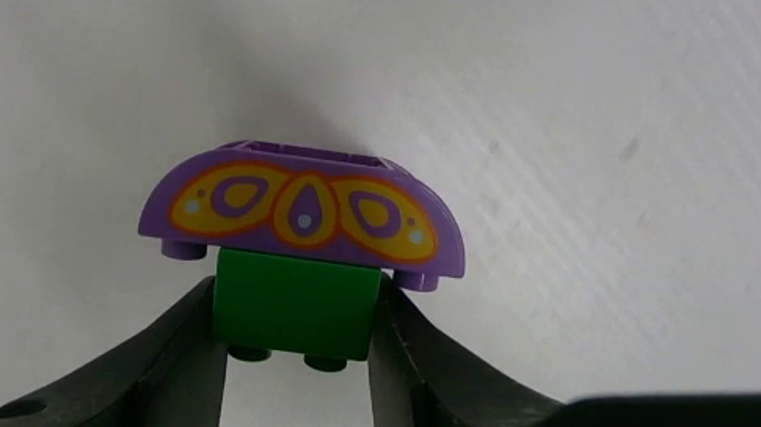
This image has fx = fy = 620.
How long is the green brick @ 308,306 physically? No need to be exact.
The actual length of the green brick @ 308,306 is close to 0.03 m.
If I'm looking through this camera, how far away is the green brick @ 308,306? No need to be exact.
The camera sees the green brick @ 308,306 at a depth of 0.12 m.
